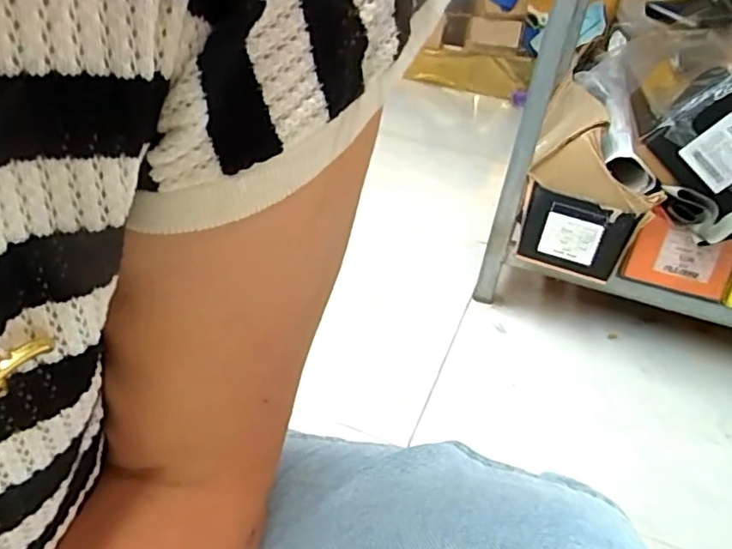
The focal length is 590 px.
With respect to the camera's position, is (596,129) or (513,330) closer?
(596,129)

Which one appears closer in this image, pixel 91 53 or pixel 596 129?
pixel 91 53

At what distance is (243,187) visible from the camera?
149mm

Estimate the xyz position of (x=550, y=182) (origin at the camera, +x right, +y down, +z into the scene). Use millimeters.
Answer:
(339, -169, 1088)

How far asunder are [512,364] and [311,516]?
0.92m

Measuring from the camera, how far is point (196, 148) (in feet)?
0.46

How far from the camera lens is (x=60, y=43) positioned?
11.0cm

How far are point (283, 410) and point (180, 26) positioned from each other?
15.2 centimetres

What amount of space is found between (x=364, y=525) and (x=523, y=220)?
1000mm

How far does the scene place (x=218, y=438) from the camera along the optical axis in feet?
0.69

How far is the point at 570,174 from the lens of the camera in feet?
3.52

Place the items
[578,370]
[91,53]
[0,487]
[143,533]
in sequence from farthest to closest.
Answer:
[578,370] > [143,533] > [0,487] > [91,53]

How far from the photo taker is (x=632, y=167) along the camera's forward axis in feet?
3.53

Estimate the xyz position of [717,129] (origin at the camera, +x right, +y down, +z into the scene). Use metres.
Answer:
(0.602, -0.249, 1.014)

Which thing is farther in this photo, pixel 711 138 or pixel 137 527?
pixel 711 138

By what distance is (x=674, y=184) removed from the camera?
103.5cm

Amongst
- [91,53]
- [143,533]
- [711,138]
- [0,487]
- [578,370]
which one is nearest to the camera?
[91,53]

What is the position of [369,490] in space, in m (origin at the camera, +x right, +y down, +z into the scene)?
(0.001, 0.089, 0.245)

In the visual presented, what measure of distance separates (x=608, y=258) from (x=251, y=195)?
1061mm

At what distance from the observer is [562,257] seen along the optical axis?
3.665 feet

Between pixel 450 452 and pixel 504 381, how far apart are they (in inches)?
32.47

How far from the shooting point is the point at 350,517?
0.771ft

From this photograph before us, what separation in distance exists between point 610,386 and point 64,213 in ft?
3.73
